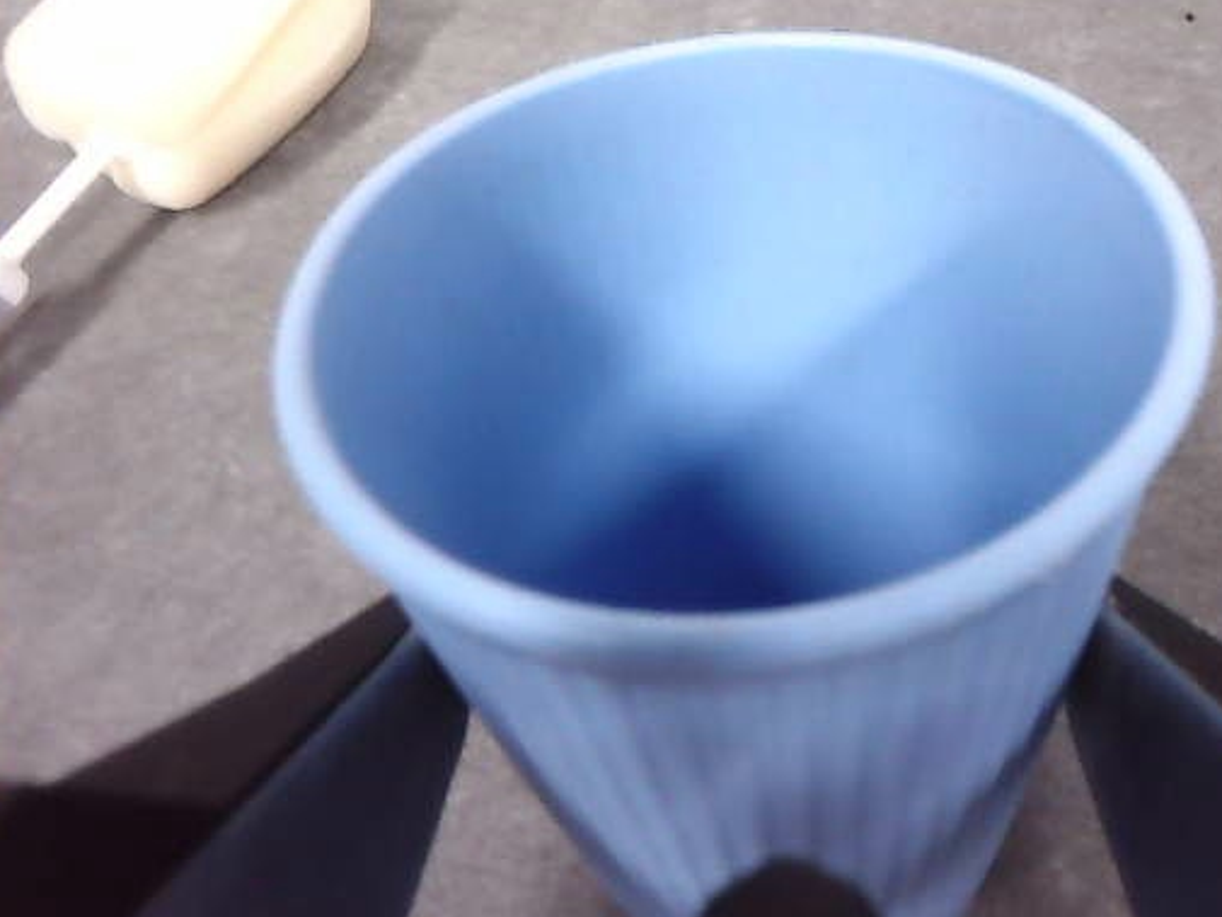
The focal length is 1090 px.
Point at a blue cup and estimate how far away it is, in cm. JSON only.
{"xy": [739, 385], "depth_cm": 13.9}
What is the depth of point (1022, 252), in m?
0.11
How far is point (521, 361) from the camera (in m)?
0.12
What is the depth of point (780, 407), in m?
0.14
